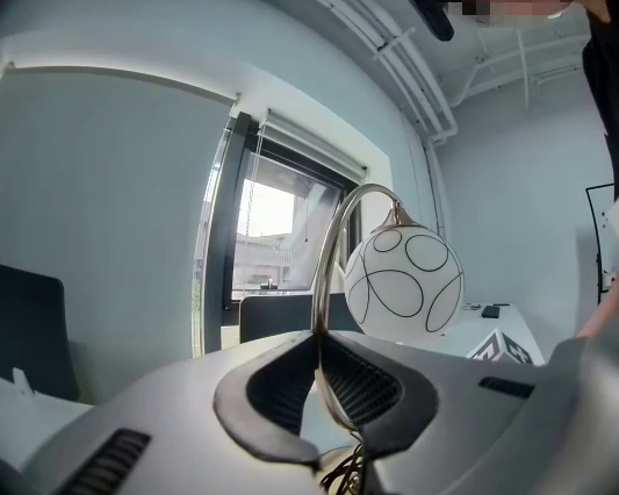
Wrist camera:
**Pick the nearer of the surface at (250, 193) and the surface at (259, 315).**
the surface at (259, 315)

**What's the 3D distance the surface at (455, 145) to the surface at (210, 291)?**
267.6 centimeters

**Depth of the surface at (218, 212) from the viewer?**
58.5 centimeters

